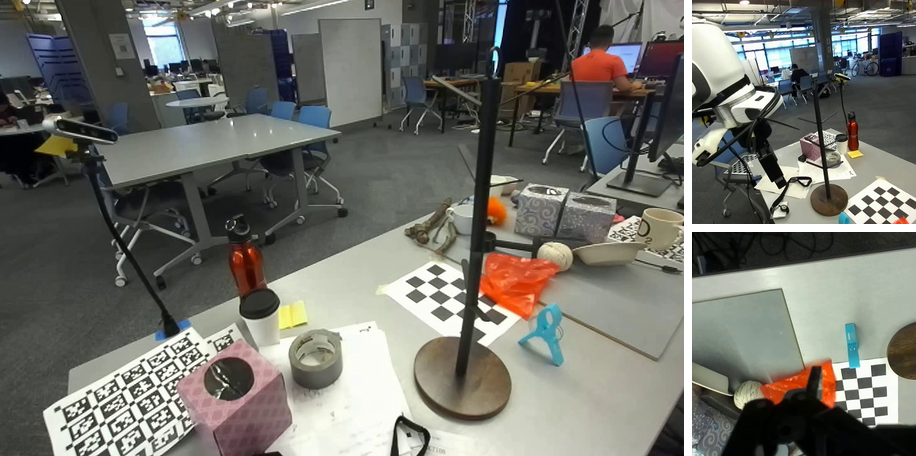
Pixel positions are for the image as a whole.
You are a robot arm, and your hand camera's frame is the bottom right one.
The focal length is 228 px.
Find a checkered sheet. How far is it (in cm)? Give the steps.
Position in the image: (867, 393)
Endpoints: (836, 395), (897, 389)
Size in the image = sqrt((897 - 836)^2 + (395 - 389)^2) = 61 px
True size ≈ 17.6 cm
Distance from the camera = focal length * true size / size in the image = 228 * 17.6 / 61 = 65.8 cm
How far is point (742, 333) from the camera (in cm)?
56.6
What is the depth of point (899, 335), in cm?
53.7
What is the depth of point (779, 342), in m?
0.57
